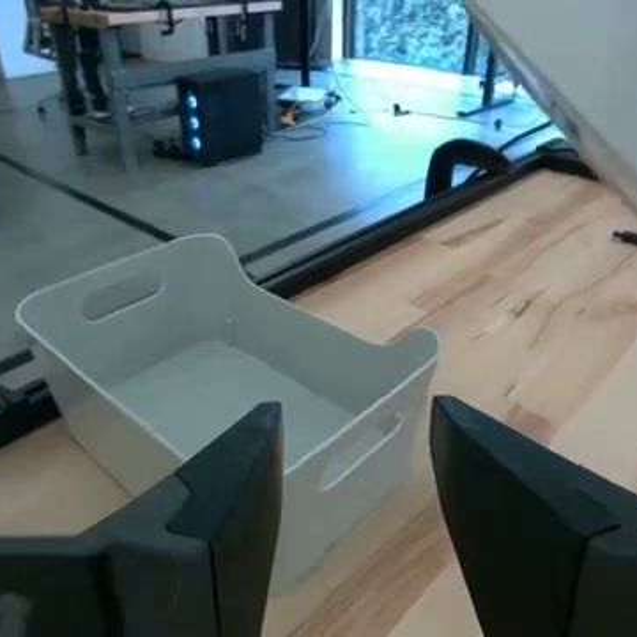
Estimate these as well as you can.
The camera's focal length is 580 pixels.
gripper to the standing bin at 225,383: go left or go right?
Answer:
left
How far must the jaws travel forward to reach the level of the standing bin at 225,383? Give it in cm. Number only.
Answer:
23.8
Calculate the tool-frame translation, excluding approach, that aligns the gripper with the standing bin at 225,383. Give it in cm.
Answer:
6.0 to the left / 10.7 down
